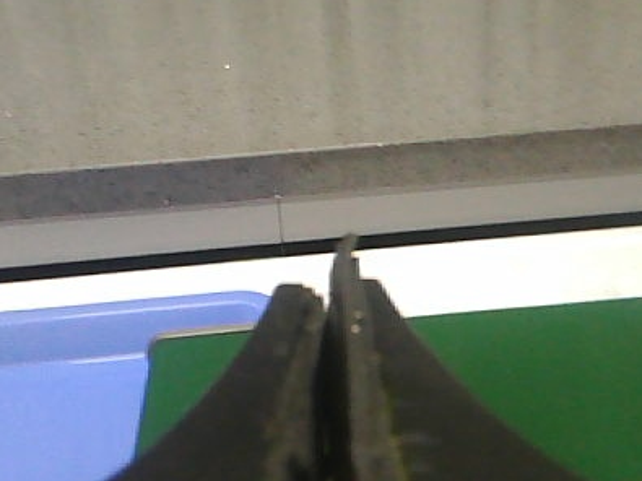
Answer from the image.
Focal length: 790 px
Query: Estimate the distance from the camera to the point at (38, 397). (in m) A rough figure will do. Format: JSON
Result: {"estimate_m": 0.53}
Query: From this vantage point, how far off is the point at (137, 322)? (in m) A rough figure will do. Format: JSON
Result: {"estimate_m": 0.54}
Query: From where this photo was taken, how far away is the point at (425, 298)? (in m) A rough figure will do. Format: JSON
Result: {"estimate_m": 0.59}
Query: Depth estimate for the point at (4, 91), please. (in m) A rough figure will do. Format: JSON
Result: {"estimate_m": 0.73}
